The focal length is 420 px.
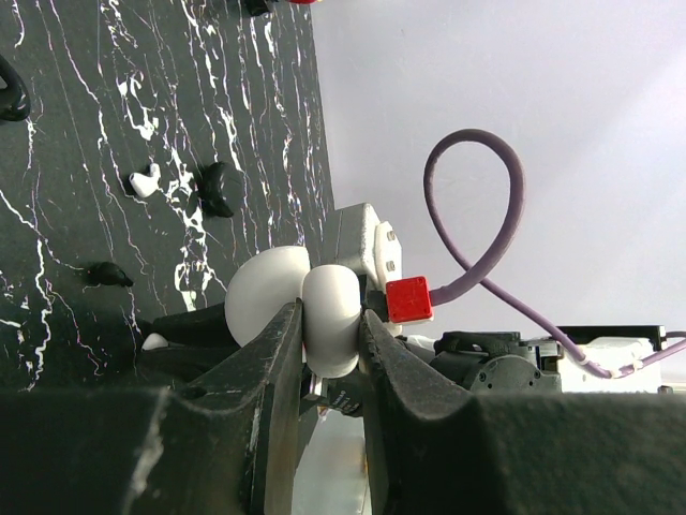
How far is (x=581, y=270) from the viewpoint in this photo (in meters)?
0.811

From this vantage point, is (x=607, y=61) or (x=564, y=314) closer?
(x=607, y=61)

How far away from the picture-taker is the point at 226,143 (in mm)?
404

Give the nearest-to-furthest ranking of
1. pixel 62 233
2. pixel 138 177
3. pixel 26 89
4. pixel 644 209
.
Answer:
pixel 26 89, pixel 62 233, pixel 138 177, pixel 644 209

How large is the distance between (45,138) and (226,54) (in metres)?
0.247

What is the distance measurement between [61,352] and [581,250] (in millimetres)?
848

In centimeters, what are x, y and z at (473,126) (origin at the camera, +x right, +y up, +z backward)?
(25.1, 24.4, -76.0)

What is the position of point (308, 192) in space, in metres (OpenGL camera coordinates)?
(-0.042, 0.106, -0.659)

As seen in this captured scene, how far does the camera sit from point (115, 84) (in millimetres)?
262

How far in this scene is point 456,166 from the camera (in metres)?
0.794

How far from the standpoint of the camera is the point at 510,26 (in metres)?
0.693

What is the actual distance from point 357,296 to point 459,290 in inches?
2.33

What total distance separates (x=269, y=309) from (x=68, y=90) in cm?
17.8

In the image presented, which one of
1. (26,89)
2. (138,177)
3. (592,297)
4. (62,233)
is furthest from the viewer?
(592,297)

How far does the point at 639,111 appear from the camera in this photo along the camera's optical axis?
2.274 feet

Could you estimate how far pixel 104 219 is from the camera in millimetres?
249

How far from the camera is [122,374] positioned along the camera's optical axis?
25.7 centimetres

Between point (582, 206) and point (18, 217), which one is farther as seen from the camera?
point (582, 206)

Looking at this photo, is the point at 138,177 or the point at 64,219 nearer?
the point at 64,219

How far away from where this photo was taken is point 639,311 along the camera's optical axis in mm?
815

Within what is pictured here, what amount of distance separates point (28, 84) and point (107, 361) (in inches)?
6.01

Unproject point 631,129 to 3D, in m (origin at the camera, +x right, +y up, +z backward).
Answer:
(0.505, 0.223, -0.705)

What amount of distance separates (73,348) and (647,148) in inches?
34.13
